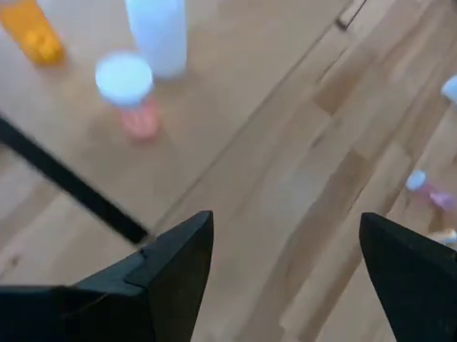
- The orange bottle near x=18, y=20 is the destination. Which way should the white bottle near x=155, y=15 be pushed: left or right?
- left
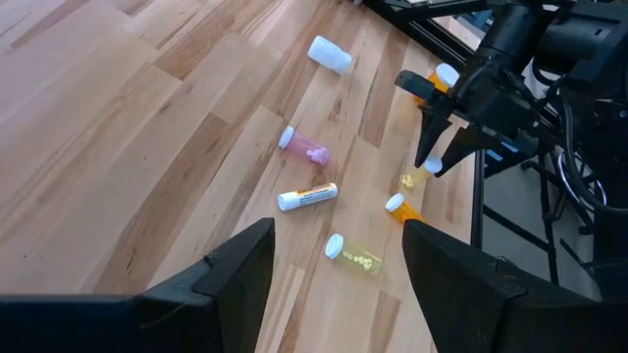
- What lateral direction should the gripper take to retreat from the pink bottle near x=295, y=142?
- right
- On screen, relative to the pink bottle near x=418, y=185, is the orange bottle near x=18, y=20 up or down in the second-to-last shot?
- up
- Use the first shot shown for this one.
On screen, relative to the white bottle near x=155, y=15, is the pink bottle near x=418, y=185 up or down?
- down
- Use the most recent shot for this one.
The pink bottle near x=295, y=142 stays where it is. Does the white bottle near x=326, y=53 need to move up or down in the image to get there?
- down
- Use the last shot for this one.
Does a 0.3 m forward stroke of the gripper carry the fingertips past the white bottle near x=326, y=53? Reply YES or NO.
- NO
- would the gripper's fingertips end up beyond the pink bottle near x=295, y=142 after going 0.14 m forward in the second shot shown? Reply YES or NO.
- NO
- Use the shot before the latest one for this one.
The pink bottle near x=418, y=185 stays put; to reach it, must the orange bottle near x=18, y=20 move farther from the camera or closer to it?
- farther
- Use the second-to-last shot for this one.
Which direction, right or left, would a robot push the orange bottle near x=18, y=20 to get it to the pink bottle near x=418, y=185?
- right
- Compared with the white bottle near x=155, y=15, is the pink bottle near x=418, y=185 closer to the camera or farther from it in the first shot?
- farther
